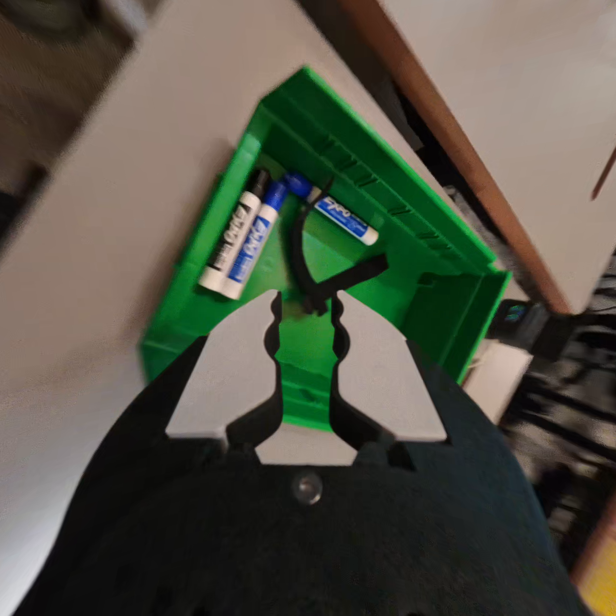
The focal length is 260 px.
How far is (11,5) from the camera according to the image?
1.938 ft

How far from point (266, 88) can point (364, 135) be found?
0.415 ft

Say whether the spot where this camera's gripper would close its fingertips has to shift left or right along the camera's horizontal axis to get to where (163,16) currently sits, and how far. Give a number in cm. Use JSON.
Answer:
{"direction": "left", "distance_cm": 11.1}

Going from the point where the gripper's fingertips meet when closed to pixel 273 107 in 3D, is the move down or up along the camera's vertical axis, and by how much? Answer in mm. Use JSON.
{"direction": "up", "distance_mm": 140}

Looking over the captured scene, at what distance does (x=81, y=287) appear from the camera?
20.7 cm

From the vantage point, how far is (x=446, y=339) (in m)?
0.30

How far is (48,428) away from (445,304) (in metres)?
0.41

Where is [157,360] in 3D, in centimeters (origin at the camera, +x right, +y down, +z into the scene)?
(-10.4, 3.6, 17.7)

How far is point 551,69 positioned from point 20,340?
0.65 metres

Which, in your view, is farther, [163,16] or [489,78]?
[489,78]

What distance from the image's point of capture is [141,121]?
0.20 m

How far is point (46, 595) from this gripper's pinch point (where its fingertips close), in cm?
12.4

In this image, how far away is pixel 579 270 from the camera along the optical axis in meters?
0.48

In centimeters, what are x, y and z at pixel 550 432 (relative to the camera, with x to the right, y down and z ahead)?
(138.8, 71.5, 148.0)

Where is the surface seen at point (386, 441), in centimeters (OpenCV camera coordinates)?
(1.9, 3.3, 6.4)

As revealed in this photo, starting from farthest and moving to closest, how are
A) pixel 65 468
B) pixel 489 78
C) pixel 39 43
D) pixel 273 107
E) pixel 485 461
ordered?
pixel 39 43
pixel 489 78
pixel 65 468
pixel 273 107
pixel 485 461

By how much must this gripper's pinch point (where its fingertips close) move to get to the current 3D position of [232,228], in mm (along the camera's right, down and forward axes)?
(-67, -64, 83)

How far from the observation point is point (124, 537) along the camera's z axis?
0.04 meters

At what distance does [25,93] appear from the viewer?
2.128 ft

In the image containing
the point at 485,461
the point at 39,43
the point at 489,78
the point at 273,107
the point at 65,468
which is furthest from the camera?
the point at 39,43

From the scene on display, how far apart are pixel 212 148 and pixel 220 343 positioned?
0.21 m

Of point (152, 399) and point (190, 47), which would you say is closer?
point (152, 399)

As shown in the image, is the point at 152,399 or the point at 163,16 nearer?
the point at 152,399

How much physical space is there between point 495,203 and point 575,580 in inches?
62.23

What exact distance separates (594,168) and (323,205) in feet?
1.66

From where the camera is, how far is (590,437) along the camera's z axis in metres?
2.12

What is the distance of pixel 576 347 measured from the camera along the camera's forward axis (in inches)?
87.10
